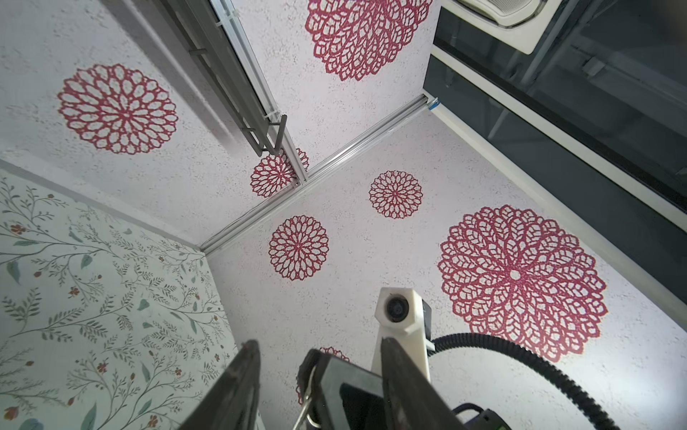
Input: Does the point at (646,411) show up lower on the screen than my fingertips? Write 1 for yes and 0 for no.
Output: 1
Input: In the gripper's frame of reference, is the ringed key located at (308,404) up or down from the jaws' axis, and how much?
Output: 4.6 cm down
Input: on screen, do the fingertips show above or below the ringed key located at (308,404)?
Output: above
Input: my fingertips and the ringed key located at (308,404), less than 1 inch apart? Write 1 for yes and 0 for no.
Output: 0
